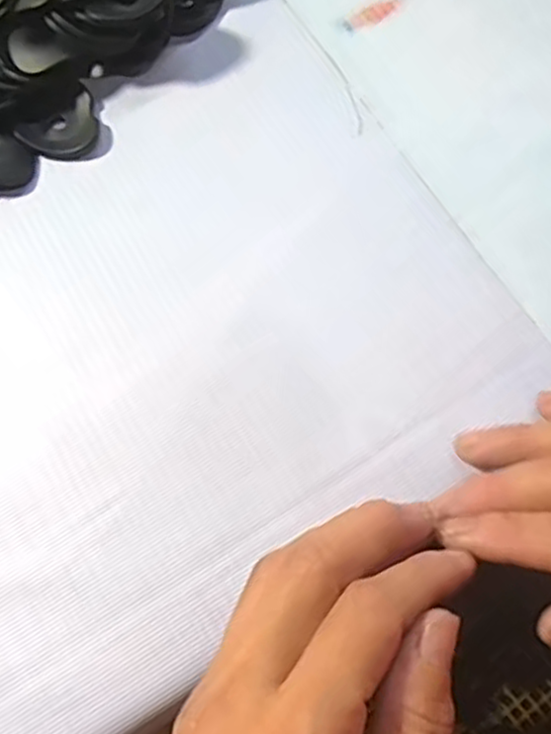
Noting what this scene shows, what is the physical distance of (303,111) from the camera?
0.290 metres

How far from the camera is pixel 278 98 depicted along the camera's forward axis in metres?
0.291

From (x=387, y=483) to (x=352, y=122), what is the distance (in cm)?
14.9

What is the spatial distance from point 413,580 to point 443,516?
0.130 ft

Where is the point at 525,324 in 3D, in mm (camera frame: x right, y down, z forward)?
(92, -16, 254)

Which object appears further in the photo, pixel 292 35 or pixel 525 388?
pixel 292 35

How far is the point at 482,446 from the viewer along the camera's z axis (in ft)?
0.764

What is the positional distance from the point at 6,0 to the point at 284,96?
124mm

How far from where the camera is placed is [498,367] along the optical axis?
0.252 m

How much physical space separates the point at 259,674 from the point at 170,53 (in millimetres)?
254

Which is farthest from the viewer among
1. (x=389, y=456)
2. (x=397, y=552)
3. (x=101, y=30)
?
(x=101, y=30)

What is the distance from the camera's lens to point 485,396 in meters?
0.250

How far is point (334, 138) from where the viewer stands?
285 millimetres

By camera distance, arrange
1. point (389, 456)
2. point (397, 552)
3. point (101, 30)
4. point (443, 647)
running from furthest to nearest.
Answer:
1. point (101, 30)
2. point (389, 456)
3. point (397, 552)
4. point (443, 647)

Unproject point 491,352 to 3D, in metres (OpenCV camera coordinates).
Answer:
(0.079, -0.005, 0.255)

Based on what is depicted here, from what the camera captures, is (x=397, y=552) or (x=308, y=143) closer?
(x=397, y=552)

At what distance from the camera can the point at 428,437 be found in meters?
0.247

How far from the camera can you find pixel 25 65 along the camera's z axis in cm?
28.7

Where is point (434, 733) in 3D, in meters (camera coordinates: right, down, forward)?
(0.038, 0.087, 0.172)

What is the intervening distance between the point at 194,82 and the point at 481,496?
0.206 meters

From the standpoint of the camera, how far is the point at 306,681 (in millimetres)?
166

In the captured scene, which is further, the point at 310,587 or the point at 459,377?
the point at 459,377
